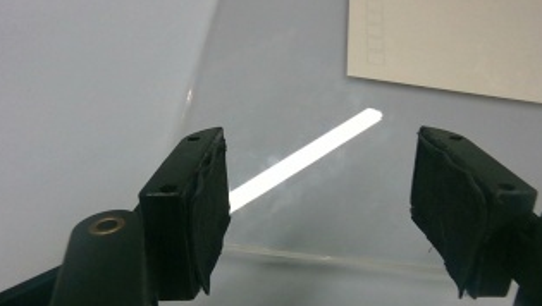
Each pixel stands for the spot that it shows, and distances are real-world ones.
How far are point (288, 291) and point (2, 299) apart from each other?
0.090m

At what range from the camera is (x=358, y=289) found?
13.7cm

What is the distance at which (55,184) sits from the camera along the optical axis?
0.156 m

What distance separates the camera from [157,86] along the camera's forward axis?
0.616ft

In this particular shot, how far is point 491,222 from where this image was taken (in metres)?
0.072

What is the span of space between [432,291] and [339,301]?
0.122 feet

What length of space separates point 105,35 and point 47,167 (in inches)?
3.17

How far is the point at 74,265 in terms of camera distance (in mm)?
66

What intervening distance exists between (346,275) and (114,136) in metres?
0.116

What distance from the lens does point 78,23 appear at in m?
0.207

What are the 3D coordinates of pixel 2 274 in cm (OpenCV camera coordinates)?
(-9.4, 4.3, 13.6)

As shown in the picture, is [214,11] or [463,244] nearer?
[463,244]

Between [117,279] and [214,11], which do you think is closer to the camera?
[117,279]

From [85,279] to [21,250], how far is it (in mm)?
100

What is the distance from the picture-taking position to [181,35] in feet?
0.678

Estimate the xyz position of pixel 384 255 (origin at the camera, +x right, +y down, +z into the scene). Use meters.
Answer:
(0.046, 0.041, 0.144)

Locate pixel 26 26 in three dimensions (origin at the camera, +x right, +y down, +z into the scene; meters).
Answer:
(-0.125, -0.065, 0.204)

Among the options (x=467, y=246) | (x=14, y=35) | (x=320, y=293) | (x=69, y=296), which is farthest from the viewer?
(x=14, y=35)

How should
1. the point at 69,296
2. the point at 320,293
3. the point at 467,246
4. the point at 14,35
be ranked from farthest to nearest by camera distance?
the point at 14,35 > the point at 320,293 > the point at 467,246 > the point at 69,296

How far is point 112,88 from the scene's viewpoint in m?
0.186

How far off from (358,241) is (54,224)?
0.118 metres

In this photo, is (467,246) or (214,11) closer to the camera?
(467,246)

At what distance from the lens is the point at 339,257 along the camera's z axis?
143 mm
